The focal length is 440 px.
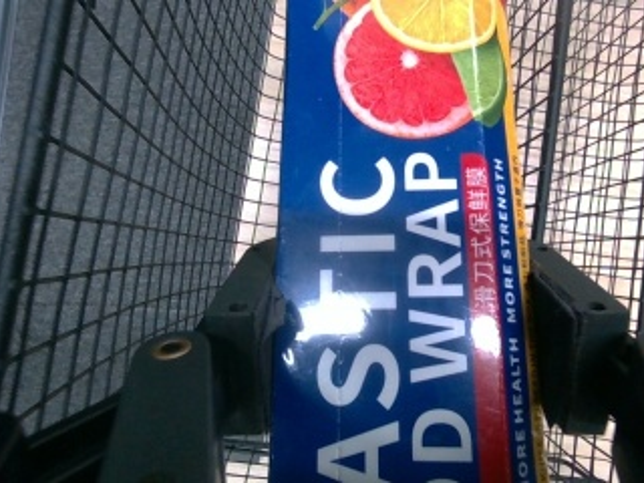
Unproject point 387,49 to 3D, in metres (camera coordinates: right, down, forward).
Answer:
(0.014, -0.042, 0.093)

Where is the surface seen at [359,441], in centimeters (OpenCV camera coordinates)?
(0.7, 3.6, 7.7)

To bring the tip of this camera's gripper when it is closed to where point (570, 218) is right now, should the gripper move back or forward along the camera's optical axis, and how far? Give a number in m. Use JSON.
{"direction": "forward", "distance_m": 0.192}

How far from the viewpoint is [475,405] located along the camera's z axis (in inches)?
3.01

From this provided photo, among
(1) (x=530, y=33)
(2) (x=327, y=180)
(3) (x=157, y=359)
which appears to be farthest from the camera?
(1) (x=530, y=33)

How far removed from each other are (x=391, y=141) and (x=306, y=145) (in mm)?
17

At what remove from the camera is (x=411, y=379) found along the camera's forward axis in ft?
0.257

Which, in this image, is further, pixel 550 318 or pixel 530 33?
pixel 530 33

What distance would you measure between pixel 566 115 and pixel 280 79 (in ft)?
0.680

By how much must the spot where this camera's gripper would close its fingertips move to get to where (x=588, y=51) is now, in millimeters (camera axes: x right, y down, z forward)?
(178, -146, 193)

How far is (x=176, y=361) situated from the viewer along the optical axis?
67 millimetres

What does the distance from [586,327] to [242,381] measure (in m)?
0.058

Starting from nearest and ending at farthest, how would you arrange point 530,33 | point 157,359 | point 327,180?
point 157,359, point 327,180, point 530,33

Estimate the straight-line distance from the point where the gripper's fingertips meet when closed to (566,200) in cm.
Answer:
25.2

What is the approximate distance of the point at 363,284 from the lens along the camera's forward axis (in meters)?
0.083

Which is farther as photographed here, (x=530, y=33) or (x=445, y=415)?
(x=530, y=33)

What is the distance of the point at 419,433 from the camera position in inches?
3.01

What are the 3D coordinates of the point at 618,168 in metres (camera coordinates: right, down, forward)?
(0.218, -0.054, 0.305)

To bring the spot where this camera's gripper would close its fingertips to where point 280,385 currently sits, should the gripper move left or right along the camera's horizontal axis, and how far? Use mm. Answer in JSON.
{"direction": "left", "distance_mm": 26}

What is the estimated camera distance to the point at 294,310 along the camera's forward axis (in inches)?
3.28

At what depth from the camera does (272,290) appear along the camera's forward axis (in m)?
0.083

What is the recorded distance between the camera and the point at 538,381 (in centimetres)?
7.9

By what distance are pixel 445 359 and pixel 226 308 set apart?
4.0 centimetres

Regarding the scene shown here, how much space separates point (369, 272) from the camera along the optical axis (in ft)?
0.274

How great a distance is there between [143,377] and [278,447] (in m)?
0.029

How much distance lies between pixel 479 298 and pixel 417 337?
1.4 centimetres
